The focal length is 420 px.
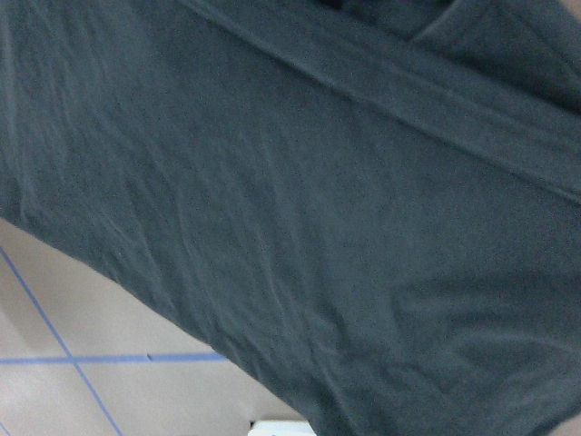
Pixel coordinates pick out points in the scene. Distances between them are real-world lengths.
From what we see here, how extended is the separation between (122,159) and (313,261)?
0.18 m

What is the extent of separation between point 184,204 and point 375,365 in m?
0.20

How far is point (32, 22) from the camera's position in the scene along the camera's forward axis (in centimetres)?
32.4

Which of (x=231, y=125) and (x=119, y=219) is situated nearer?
(x=231, y=125)

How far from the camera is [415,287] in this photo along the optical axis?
0.28 metres

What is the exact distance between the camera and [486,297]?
25.9 centimetres

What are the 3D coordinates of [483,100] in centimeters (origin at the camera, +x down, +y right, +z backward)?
(-5.9, 9.8, -21.5)

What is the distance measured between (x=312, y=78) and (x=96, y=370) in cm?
46.9

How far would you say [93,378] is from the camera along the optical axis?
1.771 ft

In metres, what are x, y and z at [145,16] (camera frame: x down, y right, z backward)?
(-0.133, -0.097, -0.280)

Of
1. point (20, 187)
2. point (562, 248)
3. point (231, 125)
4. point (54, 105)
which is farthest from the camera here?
point (20, 187)

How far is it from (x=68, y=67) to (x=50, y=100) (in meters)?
0.04

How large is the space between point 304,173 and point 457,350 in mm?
157

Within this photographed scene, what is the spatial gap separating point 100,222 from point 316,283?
0.716ft

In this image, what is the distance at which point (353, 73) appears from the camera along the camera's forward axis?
23.5 cm

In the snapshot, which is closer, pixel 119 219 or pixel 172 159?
pixel 172 159

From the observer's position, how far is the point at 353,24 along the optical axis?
0.23m

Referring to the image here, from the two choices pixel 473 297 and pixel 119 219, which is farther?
pixel 119 219

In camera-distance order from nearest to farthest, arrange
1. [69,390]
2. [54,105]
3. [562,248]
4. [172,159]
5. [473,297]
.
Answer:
1. [562,248]
2. [473,297]
3. [172,159]
4. [54,105]
5. [69,390]

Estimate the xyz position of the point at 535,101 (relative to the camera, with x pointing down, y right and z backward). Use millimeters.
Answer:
(-57, 121, -208)

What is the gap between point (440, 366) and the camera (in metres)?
0.29

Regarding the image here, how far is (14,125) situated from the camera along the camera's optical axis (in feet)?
1.28

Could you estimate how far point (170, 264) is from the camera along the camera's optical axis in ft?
1.24
